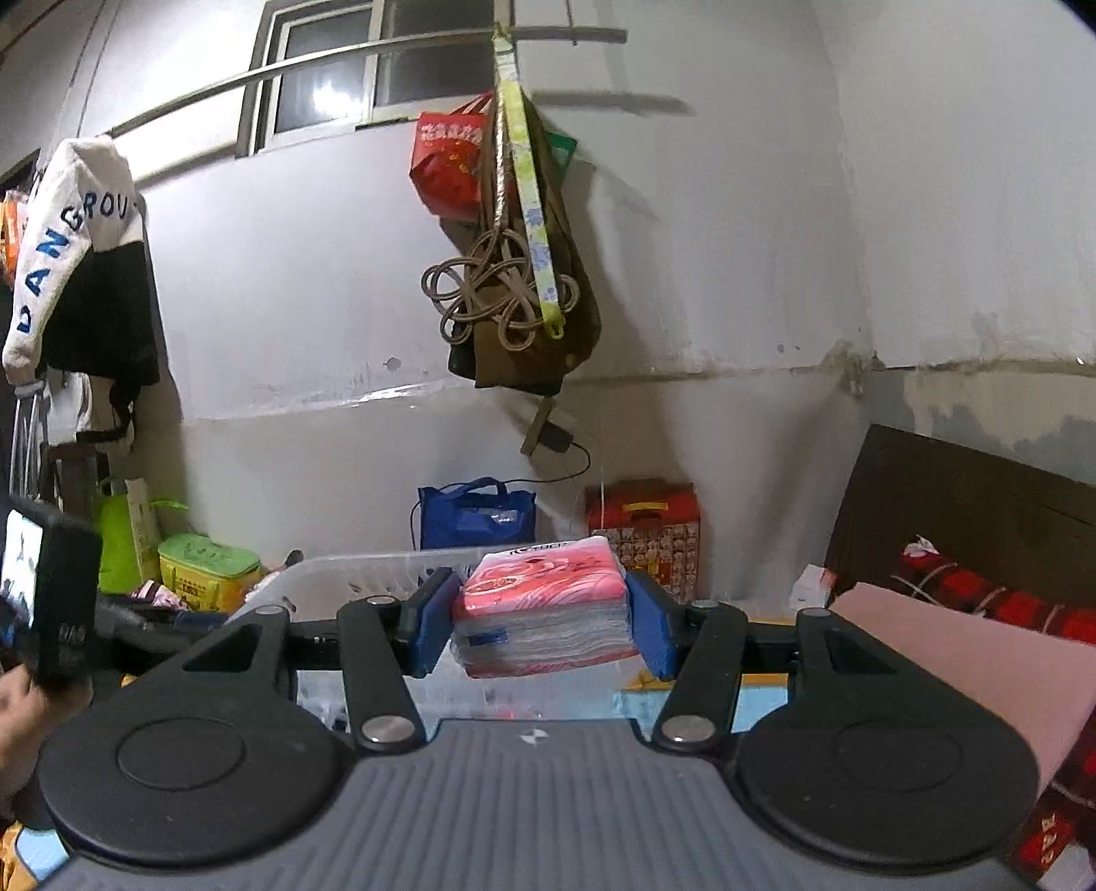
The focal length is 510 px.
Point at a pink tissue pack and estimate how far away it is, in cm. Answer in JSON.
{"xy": [538, 607], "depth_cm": 11.8}
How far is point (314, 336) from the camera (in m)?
1.08
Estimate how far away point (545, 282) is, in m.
0.81
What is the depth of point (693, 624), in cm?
9.5
